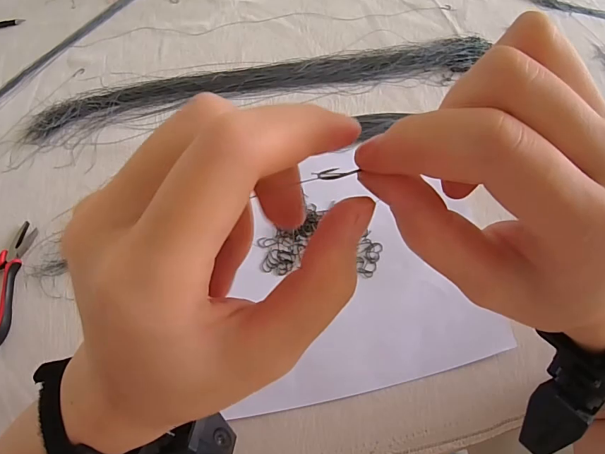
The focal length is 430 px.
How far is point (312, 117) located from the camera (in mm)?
104

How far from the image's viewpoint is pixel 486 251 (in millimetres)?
121

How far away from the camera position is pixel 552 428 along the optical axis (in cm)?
15.7

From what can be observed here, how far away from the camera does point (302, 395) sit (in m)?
0.299

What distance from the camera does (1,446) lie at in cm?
18.1

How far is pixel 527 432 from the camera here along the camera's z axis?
0.541 ft

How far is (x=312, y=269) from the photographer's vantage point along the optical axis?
0.122 m

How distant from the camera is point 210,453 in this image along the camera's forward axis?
188mm

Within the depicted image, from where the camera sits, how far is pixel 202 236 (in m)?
0.095
